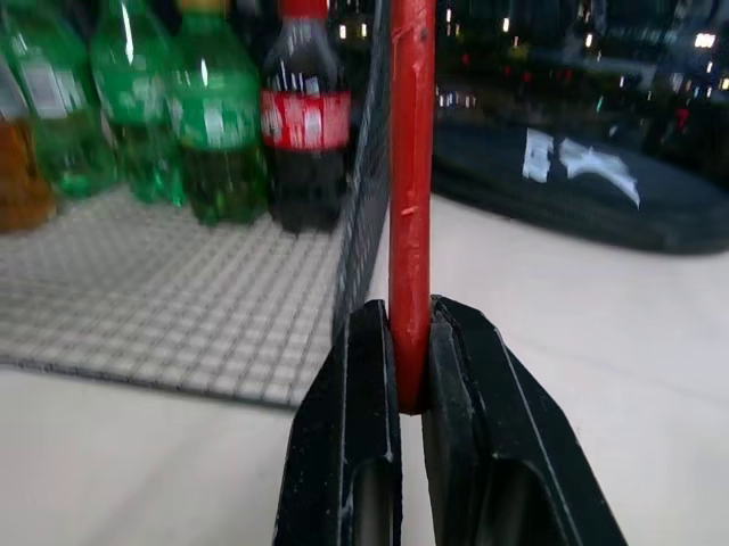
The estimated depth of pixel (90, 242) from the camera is 30 cm.
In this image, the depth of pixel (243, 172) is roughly 31 cm.
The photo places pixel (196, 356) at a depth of 22 cm.
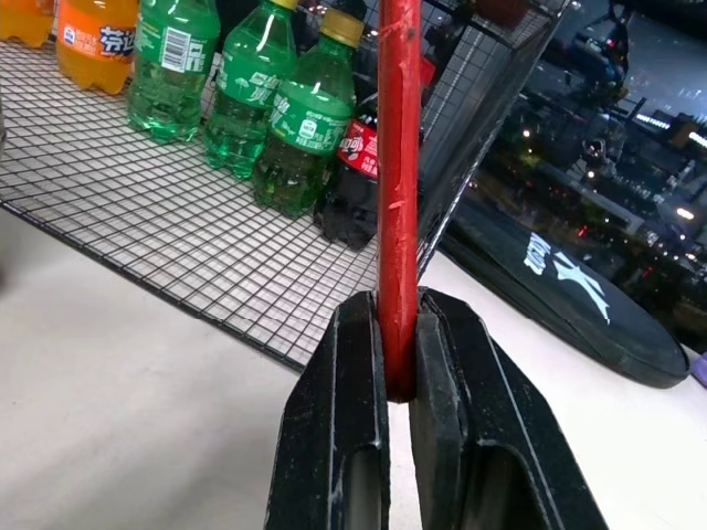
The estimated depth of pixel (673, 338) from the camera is 49 cm.
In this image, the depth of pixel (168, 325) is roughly 21 cm.
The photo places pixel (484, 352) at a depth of 7 cm.
